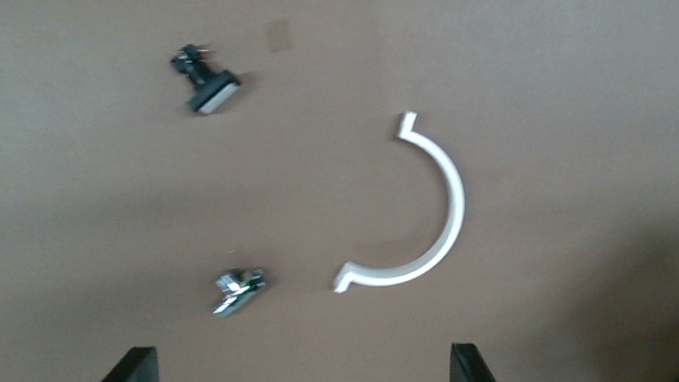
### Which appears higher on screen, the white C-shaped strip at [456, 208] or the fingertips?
the white C-shaped strip at [456, 208]

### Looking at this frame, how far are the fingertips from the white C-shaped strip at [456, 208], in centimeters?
36.7

